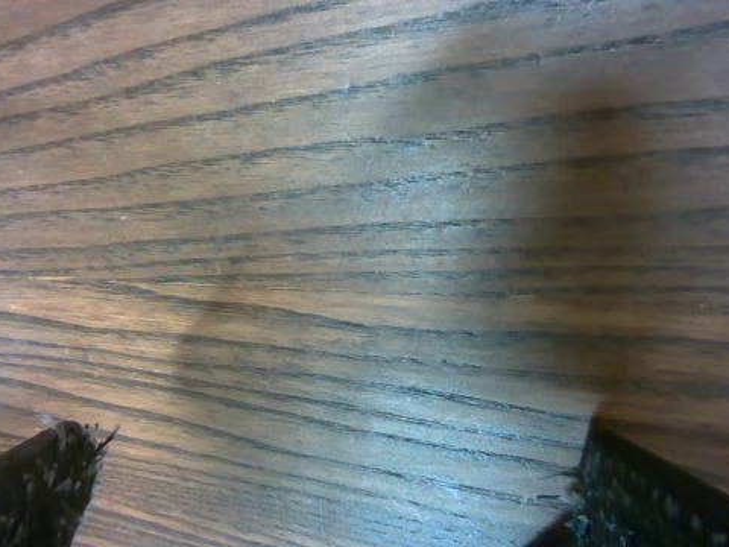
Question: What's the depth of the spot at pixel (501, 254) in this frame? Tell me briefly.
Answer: Around 9 cm.

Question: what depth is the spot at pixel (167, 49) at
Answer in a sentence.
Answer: The camera is 10 cm from the spot at pixel (167, 49).

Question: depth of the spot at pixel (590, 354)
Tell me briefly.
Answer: About 9 cm from the camera.

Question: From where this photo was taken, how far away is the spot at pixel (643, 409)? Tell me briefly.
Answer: Around 9 cm.

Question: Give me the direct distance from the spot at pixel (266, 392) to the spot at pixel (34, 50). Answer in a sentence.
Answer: They're about 9 cm apart.

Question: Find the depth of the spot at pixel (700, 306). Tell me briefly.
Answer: About 9 cm.

